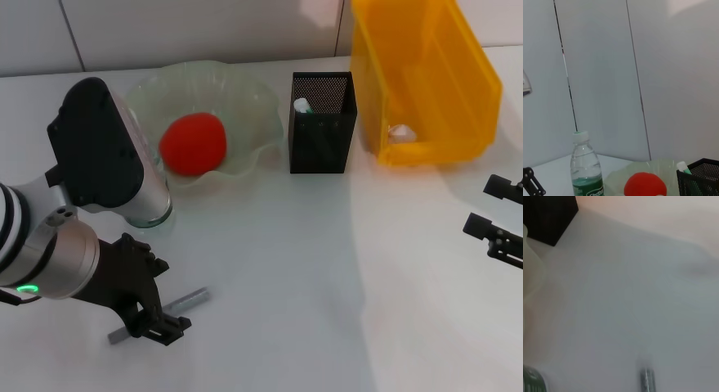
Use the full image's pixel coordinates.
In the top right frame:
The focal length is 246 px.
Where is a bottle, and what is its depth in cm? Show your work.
Position in the image: (585, 171)
Edges: (570, 166), (599, 162)
Apparent span = √((599 - 570)² + (166 - 162)²) = 29 px
Physical span ≈ 5.7 cm
Distance from the camera = focal length × physical span / apparent span = 246 × 5.7 / 29 = 48.4 cm
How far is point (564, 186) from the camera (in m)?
0.70
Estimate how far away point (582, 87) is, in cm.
99.3
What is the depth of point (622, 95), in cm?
82.7
